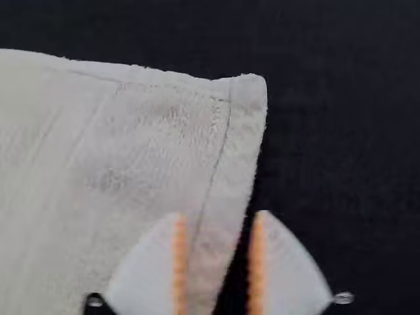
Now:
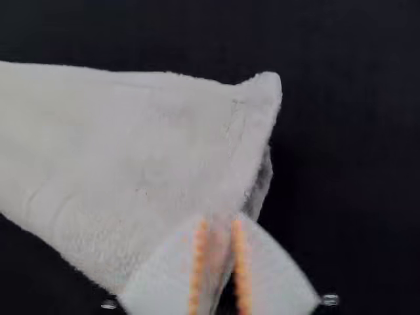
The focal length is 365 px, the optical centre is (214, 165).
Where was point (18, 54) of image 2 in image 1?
out of view
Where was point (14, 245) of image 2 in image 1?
out of view
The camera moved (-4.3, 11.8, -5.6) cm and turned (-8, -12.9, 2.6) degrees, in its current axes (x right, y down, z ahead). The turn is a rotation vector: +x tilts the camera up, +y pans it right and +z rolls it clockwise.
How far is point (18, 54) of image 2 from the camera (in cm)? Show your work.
In image 1: out of view, so can't triangulate
Estimated depth ≈ 26.6 cm
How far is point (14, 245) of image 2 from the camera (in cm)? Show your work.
In image 1: out of view, so can't triangulate
Estimated depth ≈ 19.2 cm
